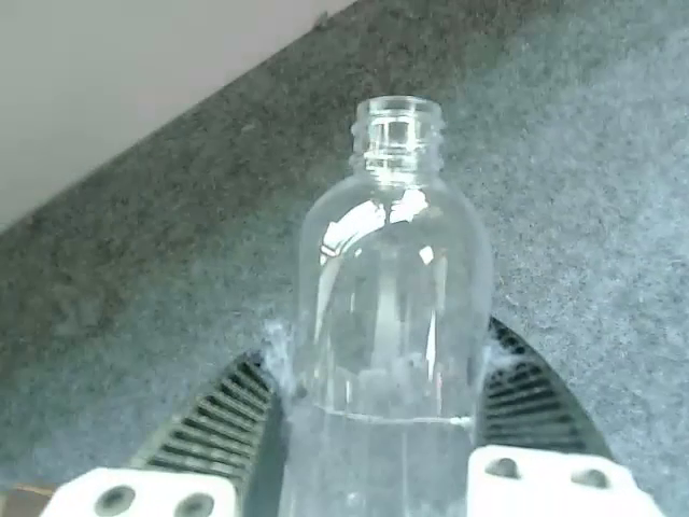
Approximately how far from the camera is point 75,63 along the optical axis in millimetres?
289

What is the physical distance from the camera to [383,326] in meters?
0.105

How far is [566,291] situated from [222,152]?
0.822 feet

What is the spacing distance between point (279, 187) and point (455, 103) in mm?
134

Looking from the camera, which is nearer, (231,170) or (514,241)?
(514,241)

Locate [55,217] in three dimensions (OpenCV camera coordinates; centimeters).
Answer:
(-21.9, -3.0, 37.0)

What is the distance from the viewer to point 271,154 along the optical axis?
0.349m

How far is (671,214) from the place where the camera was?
286 millimetres

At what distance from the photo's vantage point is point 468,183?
0.315 m

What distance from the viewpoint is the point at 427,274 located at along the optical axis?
0.105m

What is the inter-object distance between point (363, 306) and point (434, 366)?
2.0 cm

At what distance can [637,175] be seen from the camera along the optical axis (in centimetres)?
29.6

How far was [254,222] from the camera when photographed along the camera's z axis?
1.104ft

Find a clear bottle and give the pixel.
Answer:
(392, 236)

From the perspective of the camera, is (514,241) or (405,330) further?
(514,241)

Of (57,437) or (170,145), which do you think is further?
(170,145)

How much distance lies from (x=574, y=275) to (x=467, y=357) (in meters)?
0.210

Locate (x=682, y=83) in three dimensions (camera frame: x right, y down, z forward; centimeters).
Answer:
(21.5, -11.0, 30.7)
